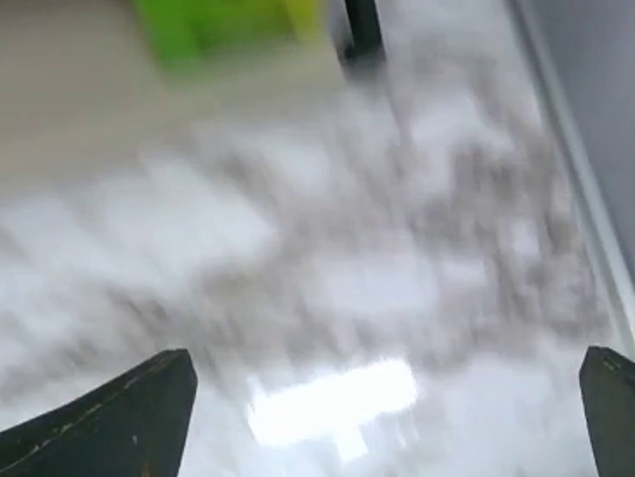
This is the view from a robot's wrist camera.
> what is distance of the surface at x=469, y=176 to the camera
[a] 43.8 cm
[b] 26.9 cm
a
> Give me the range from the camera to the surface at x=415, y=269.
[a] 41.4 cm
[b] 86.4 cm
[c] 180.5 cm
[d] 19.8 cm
a
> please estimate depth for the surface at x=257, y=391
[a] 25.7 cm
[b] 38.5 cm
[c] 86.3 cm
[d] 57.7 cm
b
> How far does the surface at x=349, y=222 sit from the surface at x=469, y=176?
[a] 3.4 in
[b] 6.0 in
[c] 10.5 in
a
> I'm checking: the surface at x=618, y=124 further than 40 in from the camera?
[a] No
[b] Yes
a
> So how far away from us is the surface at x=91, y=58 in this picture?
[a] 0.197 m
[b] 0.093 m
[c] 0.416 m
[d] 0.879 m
c
